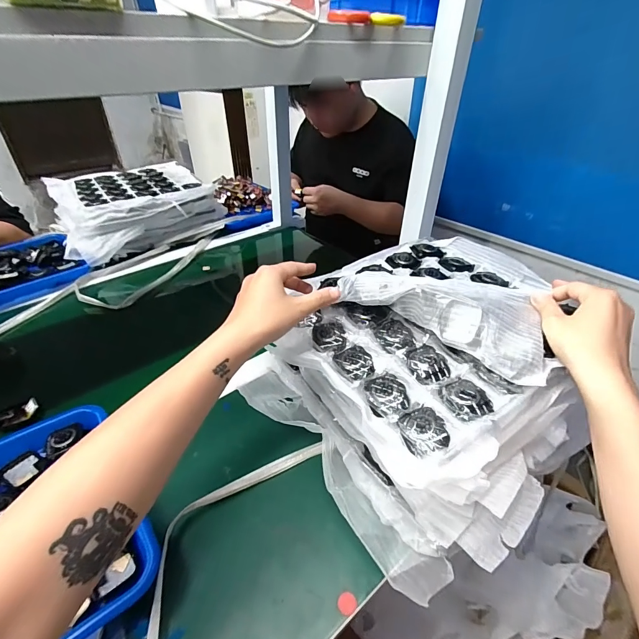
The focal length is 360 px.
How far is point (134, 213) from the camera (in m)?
0.876
